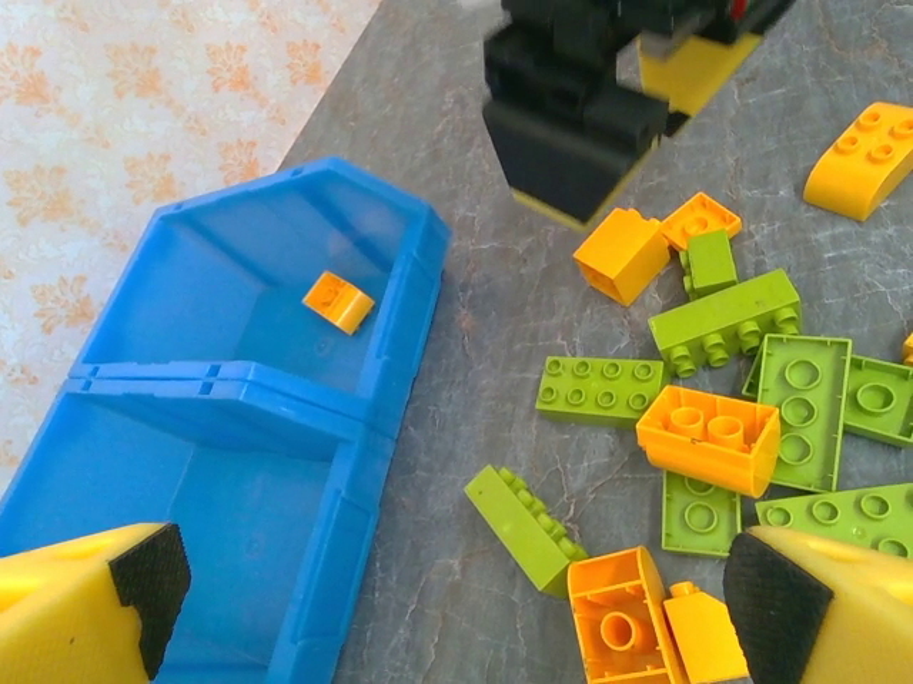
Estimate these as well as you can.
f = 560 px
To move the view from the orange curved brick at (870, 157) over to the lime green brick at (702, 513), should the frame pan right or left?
left

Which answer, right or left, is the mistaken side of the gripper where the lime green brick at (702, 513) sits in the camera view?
left

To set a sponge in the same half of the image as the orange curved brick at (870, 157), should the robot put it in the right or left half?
right

